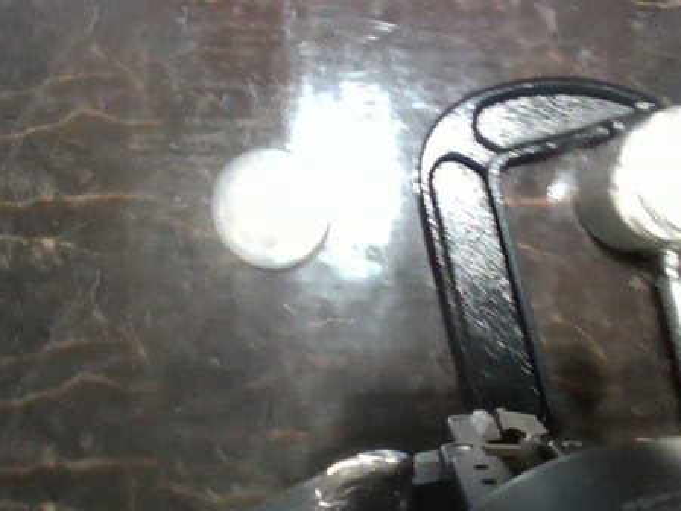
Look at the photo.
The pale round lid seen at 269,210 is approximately 6.1 cm in width.
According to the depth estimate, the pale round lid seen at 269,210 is 37.2 cm from the camera.
